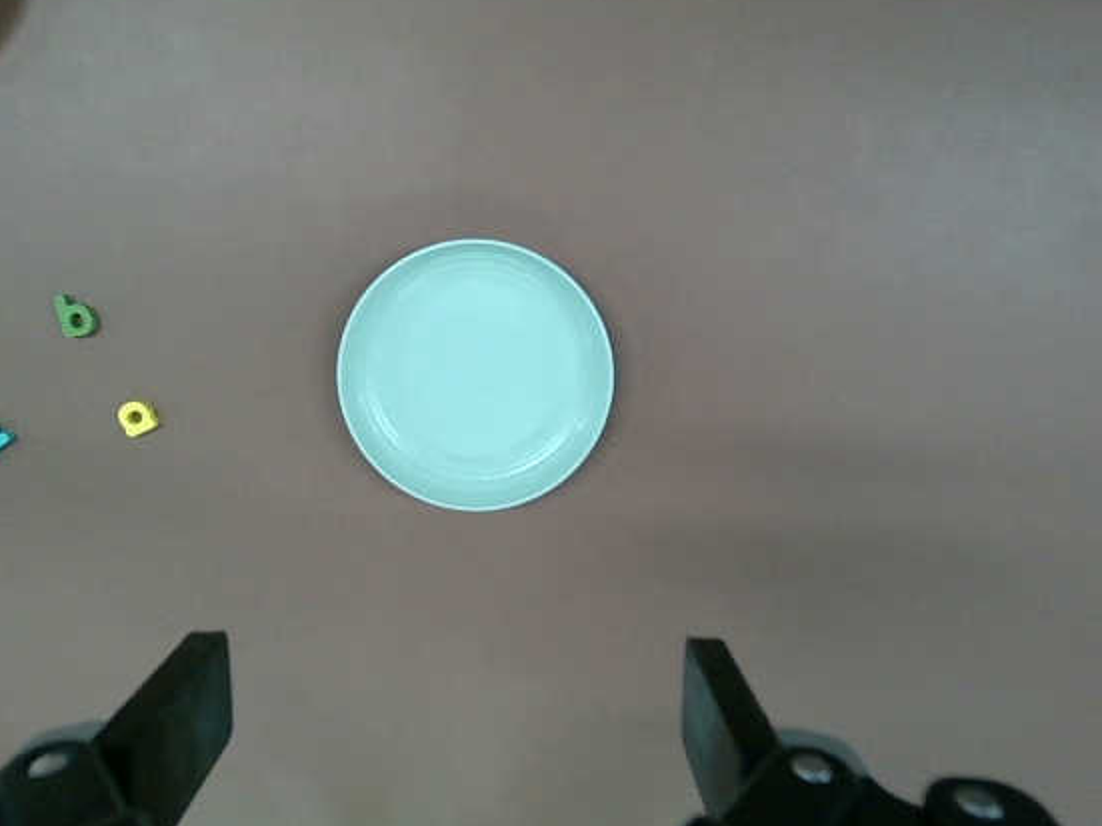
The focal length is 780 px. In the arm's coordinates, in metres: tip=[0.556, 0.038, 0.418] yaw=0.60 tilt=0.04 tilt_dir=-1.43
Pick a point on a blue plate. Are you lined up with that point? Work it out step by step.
Blue plate: at (477, 351)
Going straight down, the gripper lands at: (505, 367)
Gap right in the picture: about -0.021 m
Gap up in the picture: about 0.013 m
Picture right, in the arm's axes = (cos(yaw), sin(yaw)) = (cos(0.60), sin(0.60)) = (0.825, 0.565)
Picture up, in the arm's axes = (-sin(yaw), cos(yaw)) = (-0.565, 0.825)
Move = gap right * picture right + gap up * picture up = -0.021 * (0.825, 0.565) + 0.013 * (-0.565, 0.825) = (-0.025, -0.001) m
New position = tip + move = (0.556, 0.038) + (-0.025, -0.001) = (0.531, 0.037) m
Length of the move = sqrt((-0.025)^2 + (-0.001)^2) = 0.025 m
Lined up (within 0.02 m)? 0.025 >= 0.02, so no
